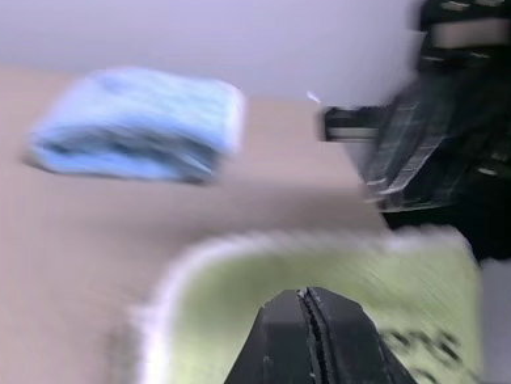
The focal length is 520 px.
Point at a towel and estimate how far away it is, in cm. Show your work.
Position in the image: (138, 123)
Opposite edges: (46, 116), (240, 131)
Apparent size = sqrt((240 - 46)**2 + (131 - 116)**2) = 195 px
Actual size ~ 14.8 cm
Depth = focal length * actual size / apparent size = 520 * 14.8 / 195 = 39.5 cm
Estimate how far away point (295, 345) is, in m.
0.07
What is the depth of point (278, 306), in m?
0.09
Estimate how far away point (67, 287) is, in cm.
28.0
